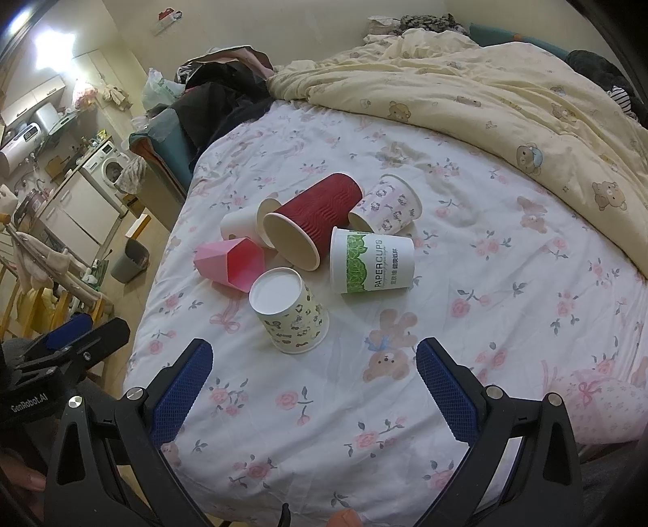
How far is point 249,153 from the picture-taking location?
1.791ft

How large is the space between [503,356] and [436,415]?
0.086 metres

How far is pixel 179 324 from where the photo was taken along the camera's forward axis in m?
0.309

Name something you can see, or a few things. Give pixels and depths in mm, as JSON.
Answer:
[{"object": "yellow patterned paper cup", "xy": [292, 312], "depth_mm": 217}, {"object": "green-labelled paper cup", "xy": [371, 261], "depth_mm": 232}, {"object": "white cup", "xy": [239, 225], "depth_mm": 327}, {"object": "red ribbed cup", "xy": [312, 219], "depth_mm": 269}, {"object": "purple-print cup", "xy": [388, 206], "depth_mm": 266}, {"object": "pink faceted cup", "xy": [230, 264], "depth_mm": 285}]

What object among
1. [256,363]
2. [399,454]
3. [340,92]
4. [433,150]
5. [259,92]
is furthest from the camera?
[259,92]

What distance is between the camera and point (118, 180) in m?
0.707

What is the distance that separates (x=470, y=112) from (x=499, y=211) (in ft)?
0.686

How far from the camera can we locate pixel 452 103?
0.338m

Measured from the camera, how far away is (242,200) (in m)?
0.452

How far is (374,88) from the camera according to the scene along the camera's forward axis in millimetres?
454

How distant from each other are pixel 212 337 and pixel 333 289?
0.168 meters

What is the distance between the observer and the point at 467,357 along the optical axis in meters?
0.190

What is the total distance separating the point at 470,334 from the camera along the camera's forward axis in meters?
0.204

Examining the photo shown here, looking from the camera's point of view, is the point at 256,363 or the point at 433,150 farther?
the point at 433,150

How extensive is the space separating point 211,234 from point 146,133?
0.361 m

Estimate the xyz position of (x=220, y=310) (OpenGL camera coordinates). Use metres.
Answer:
(-0.125, -0.053, -0.314)

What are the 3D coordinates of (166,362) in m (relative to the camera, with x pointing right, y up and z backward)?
(-0.194, -0.121, -0.271)
